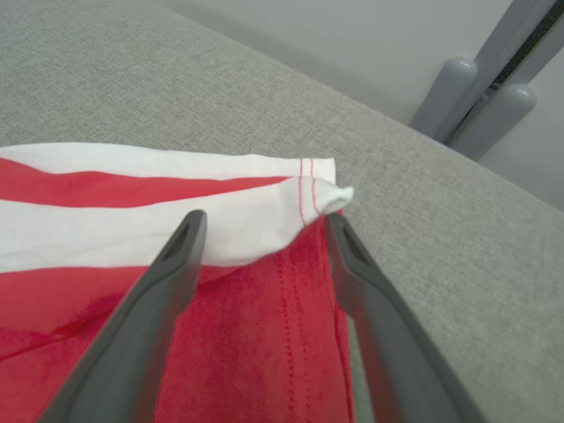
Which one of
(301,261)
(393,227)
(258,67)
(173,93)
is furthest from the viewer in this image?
(258,67)

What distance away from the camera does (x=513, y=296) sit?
15.1cm

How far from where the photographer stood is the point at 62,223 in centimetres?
12.9

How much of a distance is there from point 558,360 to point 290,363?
12.4cm

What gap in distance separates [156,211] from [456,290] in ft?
0.476

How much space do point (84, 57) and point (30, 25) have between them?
61 mm

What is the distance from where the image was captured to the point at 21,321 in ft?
0.348

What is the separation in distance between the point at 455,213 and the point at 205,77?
17.2 centimetres

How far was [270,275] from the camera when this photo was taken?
5.36 inches

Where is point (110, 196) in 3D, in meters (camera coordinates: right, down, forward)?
(-0.081, -0.007, 0.142)

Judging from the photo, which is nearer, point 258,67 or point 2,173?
point 2,173

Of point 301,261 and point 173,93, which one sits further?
point 173,93

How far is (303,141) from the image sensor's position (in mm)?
183

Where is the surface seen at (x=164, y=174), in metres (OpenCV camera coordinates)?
(-0.060, -0.019, 0.153)

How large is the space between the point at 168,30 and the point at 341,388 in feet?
0.826

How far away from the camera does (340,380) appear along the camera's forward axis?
0.117m

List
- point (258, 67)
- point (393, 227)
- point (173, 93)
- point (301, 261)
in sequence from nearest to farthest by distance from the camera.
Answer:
point (301, 261)
point (393, 227)
point (173, 93)
point (258, 67)

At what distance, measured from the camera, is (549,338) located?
14.3cm

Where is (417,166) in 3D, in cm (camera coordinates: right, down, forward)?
(7.1, -2.4, 16.3)

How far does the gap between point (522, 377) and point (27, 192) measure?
0.772ft

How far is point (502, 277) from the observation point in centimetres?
15.5

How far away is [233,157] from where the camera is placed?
0.542 feet

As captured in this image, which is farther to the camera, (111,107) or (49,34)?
(49,34)
